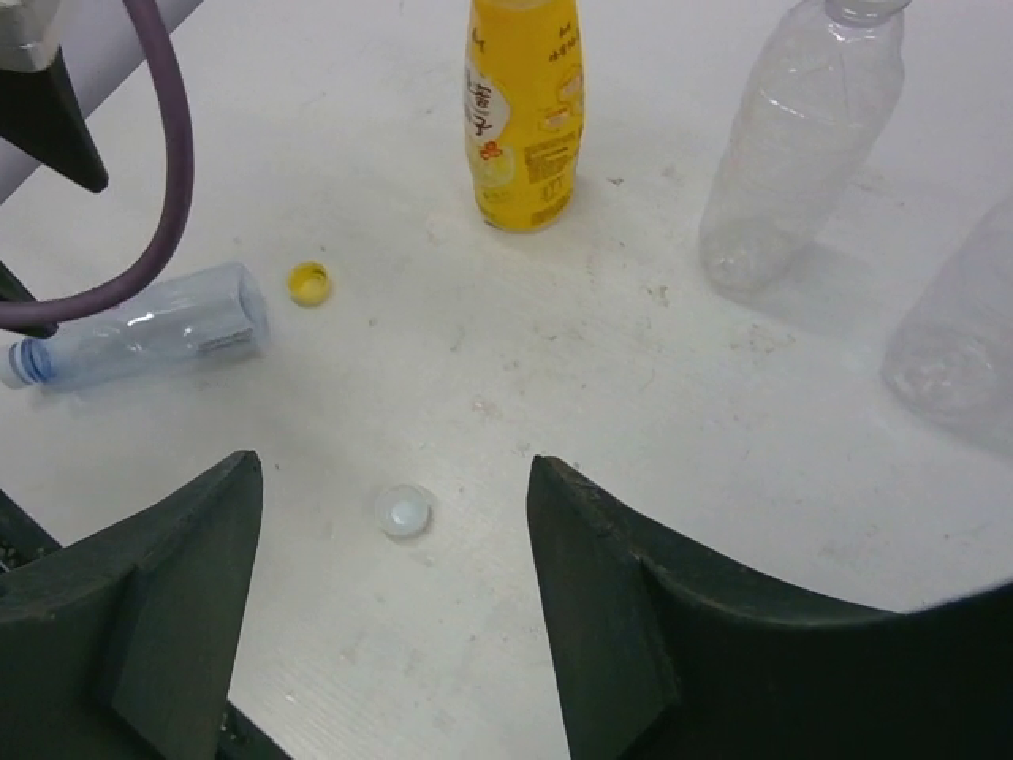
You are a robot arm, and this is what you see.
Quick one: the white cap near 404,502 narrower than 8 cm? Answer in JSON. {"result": true}
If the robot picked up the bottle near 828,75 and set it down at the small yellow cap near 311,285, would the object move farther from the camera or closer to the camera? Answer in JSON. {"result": "farther"}
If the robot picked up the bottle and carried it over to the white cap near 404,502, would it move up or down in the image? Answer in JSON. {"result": "down"}
